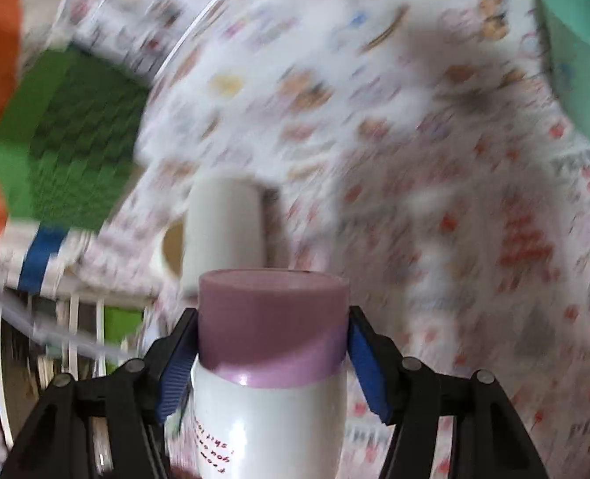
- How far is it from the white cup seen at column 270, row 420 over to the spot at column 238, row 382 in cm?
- The distance of the white cup seen at column 270, row 420 from the spot at column 238, row 382 is about 1.7 centimeters.
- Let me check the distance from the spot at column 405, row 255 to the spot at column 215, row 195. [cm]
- Taking depth into account, the spot at column 405, row 255 and the spot at column 215, row 195 are 17.4 centimeters apart.
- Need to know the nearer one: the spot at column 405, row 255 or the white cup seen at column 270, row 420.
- Comparing the spot at column 405, row 255 with the white cup seen at column 270, row 420, the nearer to the camera is the white cup seen at column 270, row 420.
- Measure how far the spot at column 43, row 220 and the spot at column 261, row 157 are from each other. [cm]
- The actual distance between the spot at column 43, row 220 and the spot at column 261, row 157 is close to 28.9 centimeters.
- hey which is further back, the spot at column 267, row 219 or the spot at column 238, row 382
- Comparing how far the spot at column 267, row 219 and the spot at column 238, row 382 are from the camera, the farther is the spot at column 267, row 219.
